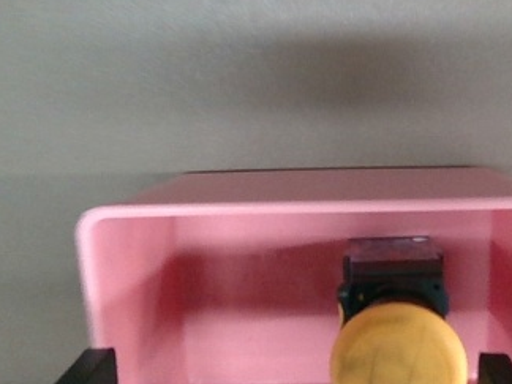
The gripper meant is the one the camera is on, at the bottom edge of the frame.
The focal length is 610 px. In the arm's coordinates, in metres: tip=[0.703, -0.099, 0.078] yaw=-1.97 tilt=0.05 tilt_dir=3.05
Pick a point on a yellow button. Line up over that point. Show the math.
Yellow button: pixel (400, 368)
Going straight down, the gripper lands at: (312, 257)
Offset right in the image ≈ 0.028 m
Offset up in the image ≈ -0.004 m
Image right, in the arm's axes = (cos(yaw), sin(yaw)) = (cos(-1.97), sin(-1.97)) = (-0.389, -0.921)
Image up, in the arm's axes = (-sin(yaw), cos(yaw)) = (0.921, -0.389)
Move = offset right · image right + offset up · image up = 0.028 · (-0.389, -0.921) + (-0.004) · (0.921, -0.389) = (-0.015, -0.024) m
Target = tip + move = (0.703, -0.099) + (-0.015, -0.024) = (0.688, -0.123) m
Length of the move = √((-0.015)² + (-0.024)²) = 0.028 m
Lined up before the move (within 0.02 m)? 0.028 ≥ 0.02, so no
